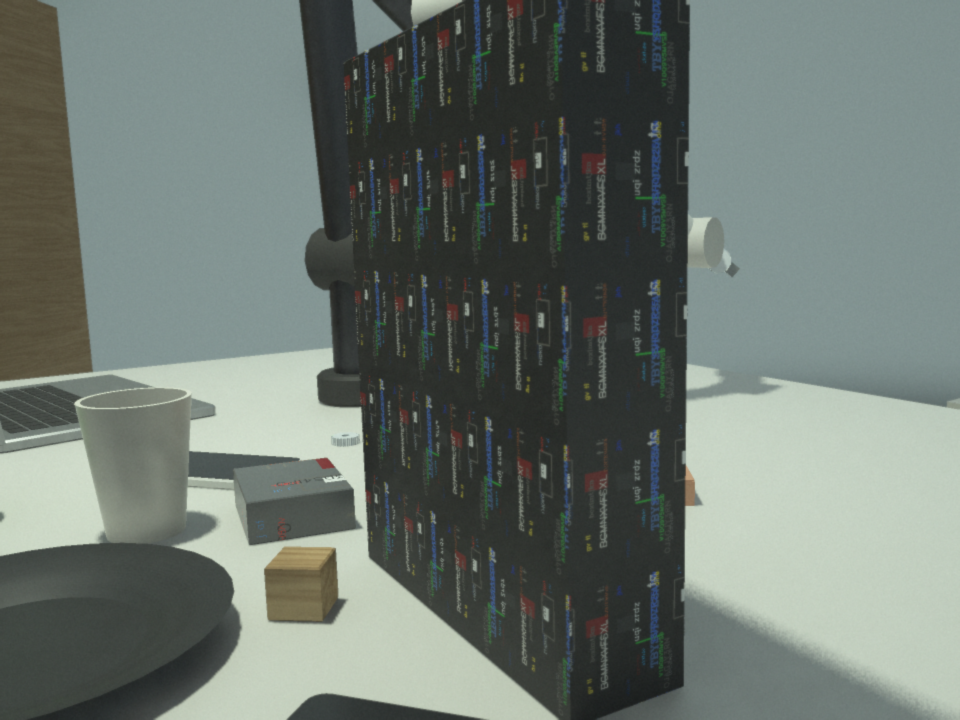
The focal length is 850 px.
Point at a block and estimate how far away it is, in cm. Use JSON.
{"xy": [301, 584], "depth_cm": 43.5}
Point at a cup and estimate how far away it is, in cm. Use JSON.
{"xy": [139, 460], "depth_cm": 54.2}
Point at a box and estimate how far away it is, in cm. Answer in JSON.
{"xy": [293, 500], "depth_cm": 55.4}
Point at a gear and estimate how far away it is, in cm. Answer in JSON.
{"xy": [345, 439], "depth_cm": 79.2}
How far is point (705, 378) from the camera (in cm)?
108.3
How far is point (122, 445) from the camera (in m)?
0.54
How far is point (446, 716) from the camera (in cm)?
33.6
